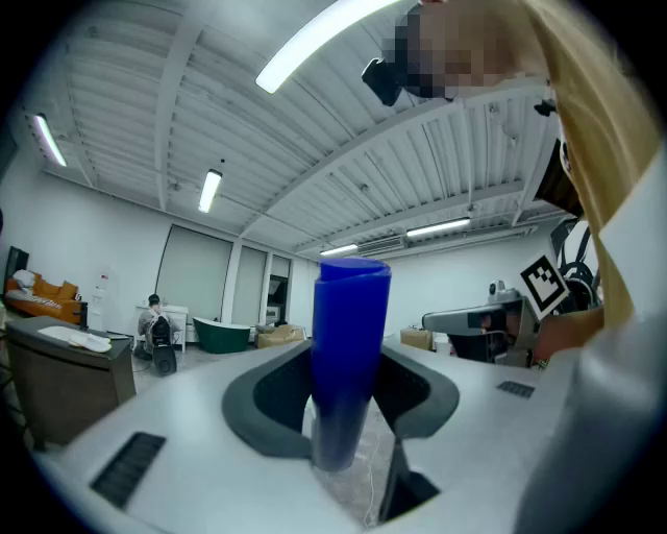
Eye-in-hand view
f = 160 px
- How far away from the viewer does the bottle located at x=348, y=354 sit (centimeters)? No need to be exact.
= 8
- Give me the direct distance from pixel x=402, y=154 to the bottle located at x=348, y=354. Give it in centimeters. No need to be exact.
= 226
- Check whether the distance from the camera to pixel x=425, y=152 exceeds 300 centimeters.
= No
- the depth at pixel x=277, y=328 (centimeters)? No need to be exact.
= 328
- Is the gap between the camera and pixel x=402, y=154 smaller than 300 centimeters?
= Yes
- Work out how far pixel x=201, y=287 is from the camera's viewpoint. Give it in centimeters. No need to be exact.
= 295
